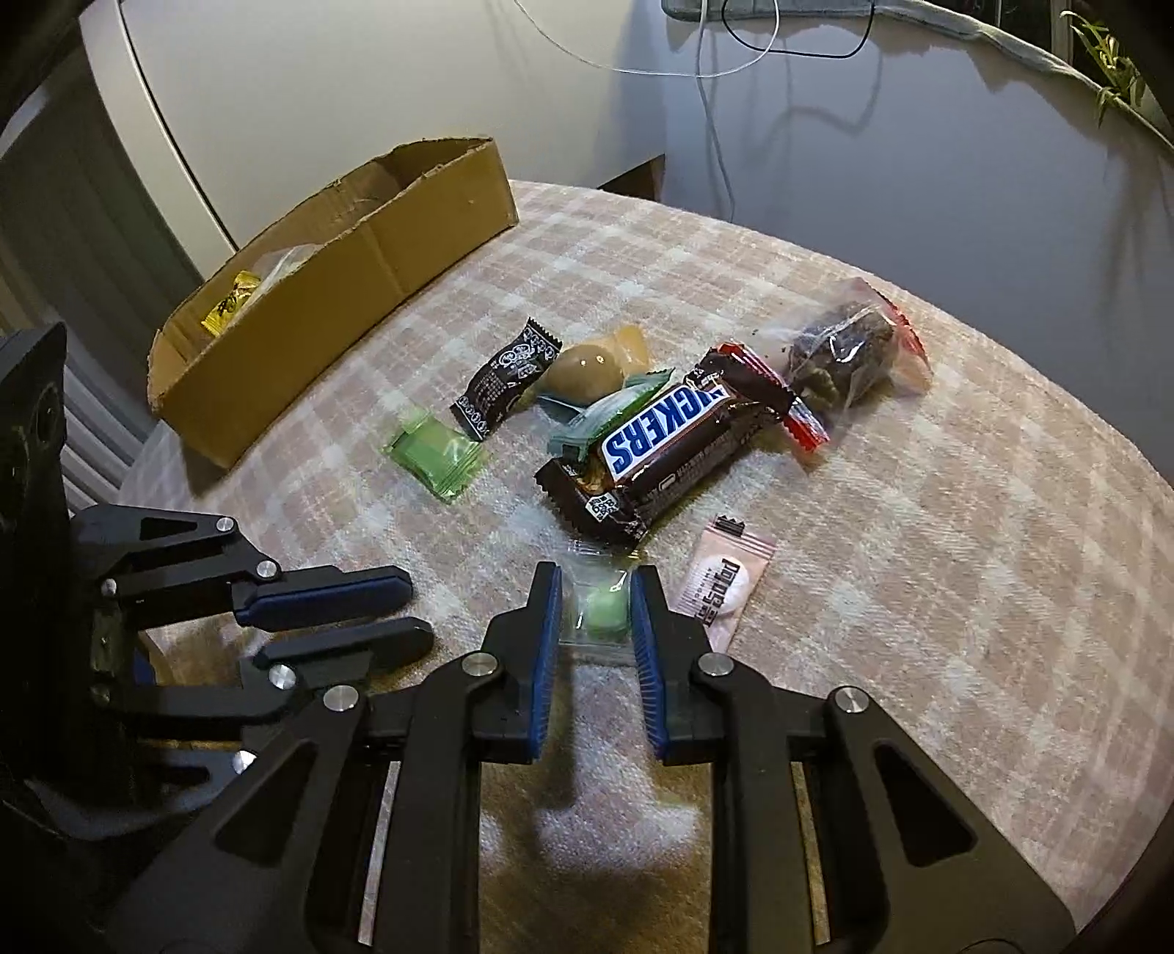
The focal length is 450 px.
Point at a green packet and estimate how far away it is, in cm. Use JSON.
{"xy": [442, 459], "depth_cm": 16.6}
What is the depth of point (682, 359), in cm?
17.6
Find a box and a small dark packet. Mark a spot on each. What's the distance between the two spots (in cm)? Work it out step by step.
Box: pixel (409, 213), depth ≈ 20.9 cm
Small dark packet: pixel (499, 382), depth ≈ 17.2 cm
Offset in the image plane ≈ 12.5 cm
Depth offset = 20.9 - 17.2 = 3.7 cm
Straight-line distance = √(offset in the image plane² + depth offset²) = √(12.5² + 3.7²) = 13.0 cm
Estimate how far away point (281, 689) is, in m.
0.085
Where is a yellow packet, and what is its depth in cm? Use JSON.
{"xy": [246, 282], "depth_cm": 21.3}
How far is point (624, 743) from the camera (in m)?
0.106
